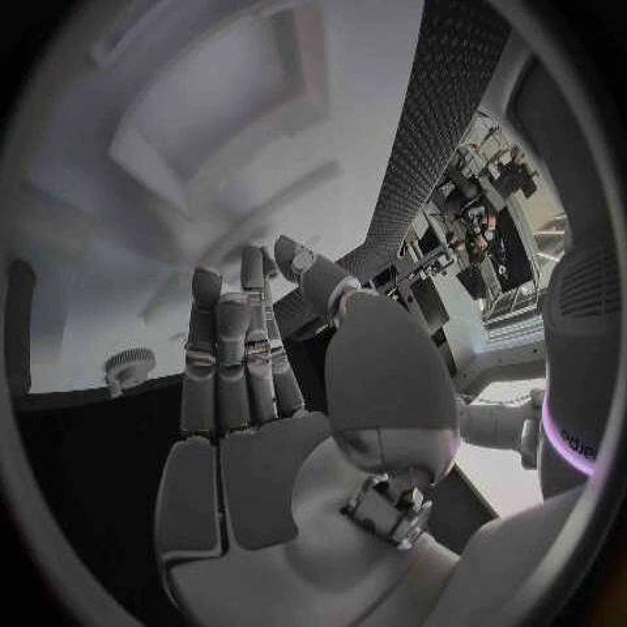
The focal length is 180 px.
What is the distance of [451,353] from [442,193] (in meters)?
2.650

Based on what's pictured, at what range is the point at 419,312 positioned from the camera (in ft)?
3.551

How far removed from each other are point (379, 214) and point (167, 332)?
28.5 centimetres

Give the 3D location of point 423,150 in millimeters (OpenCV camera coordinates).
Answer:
(121, -136, 131)

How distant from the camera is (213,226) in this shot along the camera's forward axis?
0.092m

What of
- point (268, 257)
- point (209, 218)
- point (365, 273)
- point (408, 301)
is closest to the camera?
point (209, 218)

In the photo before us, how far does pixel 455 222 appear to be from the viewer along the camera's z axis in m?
2.028

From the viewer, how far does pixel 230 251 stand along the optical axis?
117mm

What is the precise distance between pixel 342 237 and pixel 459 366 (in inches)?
163.20

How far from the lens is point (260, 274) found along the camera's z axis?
0.368 feet

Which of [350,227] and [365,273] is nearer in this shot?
[350,227]

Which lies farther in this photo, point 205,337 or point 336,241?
point 336,241

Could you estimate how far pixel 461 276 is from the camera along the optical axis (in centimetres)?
221.7

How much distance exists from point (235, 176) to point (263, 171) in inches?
0.59

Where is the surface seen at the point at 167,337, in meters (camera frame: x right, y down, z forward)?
(-0.156, 0.022, 0.157)

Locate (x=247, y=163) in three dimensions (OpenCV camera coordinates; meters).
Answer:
(-0.030, -0.059, 0.072)

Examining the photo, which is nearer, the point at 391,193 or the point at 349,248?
the point at 391,193

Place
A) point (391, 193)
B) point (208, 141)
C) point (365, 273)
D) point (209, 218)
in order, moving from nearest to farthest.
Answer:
point (208, 141), point (209, 218), point (391, 193), point (365, 273)

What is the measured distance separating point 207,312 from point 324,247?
0.483 ft

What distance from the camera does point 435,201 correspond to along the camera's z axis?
170.7cm

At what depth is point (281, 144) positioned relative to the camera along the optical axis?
0.236 ft

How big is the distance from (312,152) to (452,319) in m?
3.921

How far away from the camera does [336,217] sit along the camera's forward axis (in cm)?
15.9
